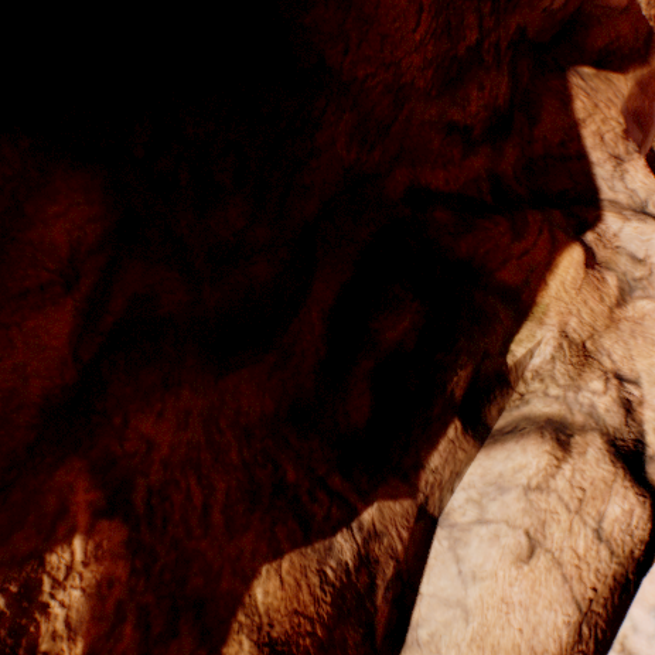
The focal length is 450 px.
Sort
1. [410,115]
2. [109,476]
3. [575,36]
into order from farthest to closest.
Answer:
[575,36], [410,115], [109,476]

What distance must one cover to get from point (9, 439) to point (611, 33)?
8650 mm

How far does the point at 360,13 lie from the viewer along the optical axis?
4402 mm

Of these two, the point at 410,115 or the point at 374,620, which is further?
the point at 410,115

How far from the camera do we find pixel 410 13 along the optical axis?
465 centimetres

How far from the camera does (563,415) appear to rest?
3964mm

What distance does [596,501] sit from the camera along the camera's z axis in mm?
3714

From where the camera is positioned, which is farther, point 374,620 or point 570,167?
point 570,167

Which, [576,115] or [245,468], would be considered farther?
[576,115]

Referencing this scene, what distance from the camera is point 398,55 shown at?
4.68 m

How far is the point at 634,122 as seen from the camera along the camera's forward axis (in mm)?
6341

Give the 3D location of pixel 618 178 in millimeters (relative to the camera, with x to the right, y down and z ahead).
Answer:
(3882, -1976, 5779)

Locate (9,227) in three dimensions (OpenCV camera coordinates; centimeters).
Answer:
(-182, -58, 270)

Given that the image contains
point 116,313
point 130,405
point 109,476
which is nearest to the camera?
point 109,476

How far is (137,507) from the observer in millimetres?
2610

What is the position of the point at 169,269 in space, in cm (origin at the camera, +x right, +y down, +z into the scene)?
(-114, -42, 335)

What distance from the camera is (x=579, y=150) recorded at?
589 centimetres

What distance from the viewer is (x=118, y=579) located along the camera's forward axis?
2.46 m

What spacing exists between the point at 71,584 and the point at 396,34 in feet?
17.2

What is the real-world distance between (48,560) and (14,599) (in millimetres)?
194

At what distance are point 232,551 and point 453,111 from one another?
5.07 meters

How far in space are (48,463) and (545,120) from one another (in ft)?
21.4

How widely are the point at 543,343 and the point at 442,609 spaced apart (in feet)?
8.28
